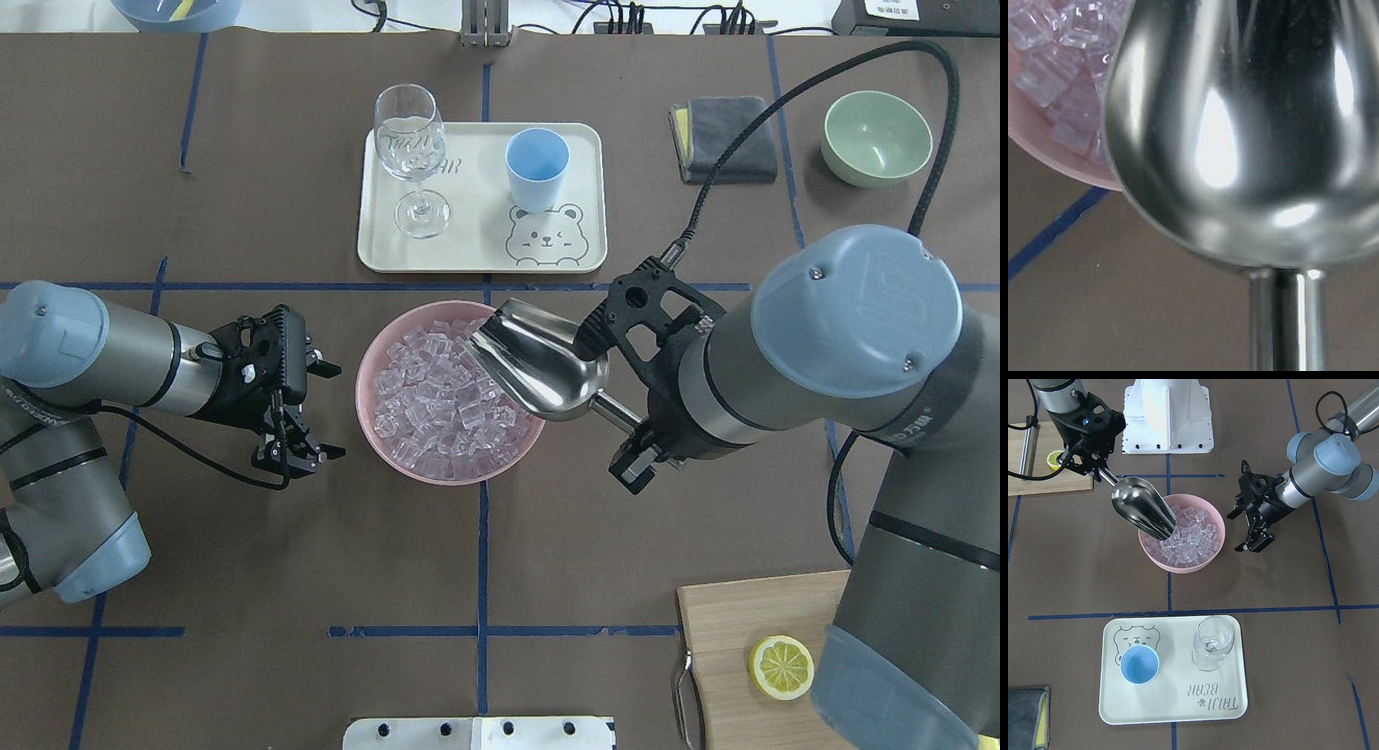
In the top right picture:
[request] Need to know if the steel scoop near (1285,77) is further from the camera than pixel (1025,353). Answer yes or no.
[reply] no
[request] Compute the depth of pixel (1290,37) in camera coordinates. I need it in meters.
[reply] About 0.129 meters.
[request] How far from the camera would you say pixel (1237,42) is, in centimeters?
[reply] Pixel (1237,42) sits about 12.9 centimeters away.
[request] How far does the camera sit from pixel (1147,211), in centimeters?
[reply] Roughly 12.8 centimeters from the viewpoint.
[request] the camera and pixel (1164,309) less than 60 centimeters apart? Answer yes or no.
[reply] yes
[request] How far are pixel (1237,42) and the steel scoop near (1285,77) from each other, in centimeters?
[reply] Looks like 1.4 centimeters.
